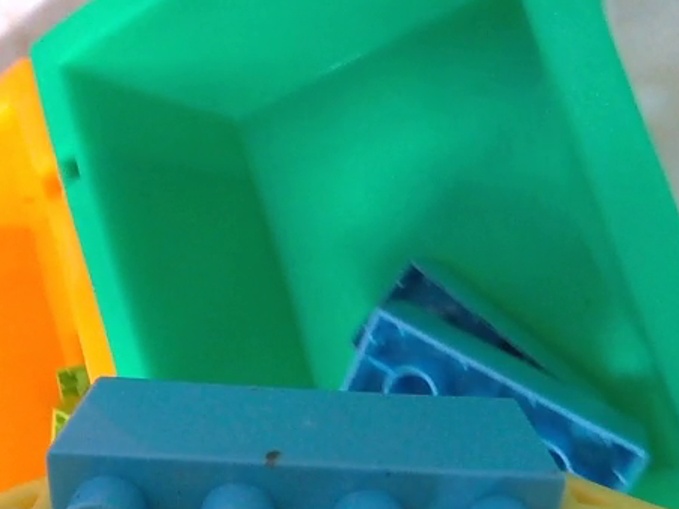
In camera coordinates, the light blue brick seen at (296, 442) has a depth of 0.07 m.
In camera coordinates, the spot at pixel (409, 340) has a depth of 0.14 m.
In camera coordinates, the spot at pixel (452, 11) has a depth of 0.18 m.
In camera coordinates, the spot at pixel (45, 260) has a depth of 0.25 m.
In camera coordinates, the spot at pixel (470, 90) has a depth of 0.18 m.
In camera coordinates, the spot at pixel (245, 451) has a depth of 0.07 m.
